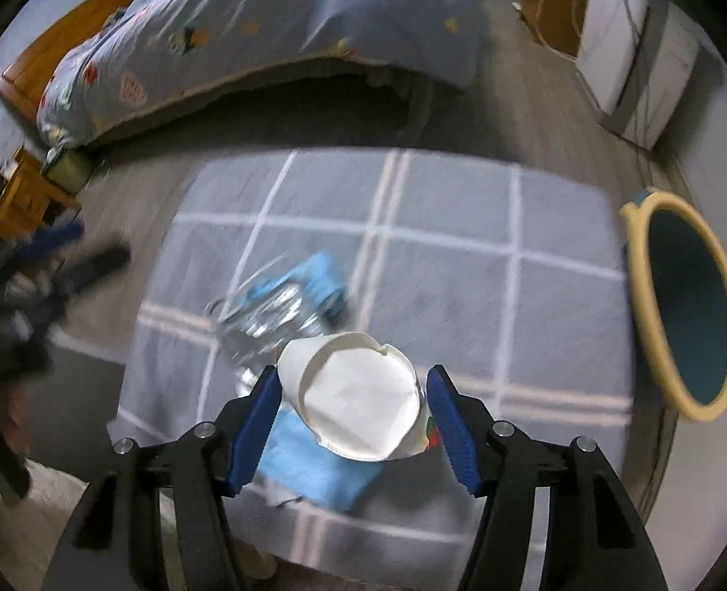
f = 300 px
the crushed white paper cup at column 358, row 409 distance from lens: 0.099 meters.
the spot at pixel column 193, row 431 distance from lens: 0.069 meters.
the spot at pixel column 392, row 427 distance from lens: 0.099 meters.
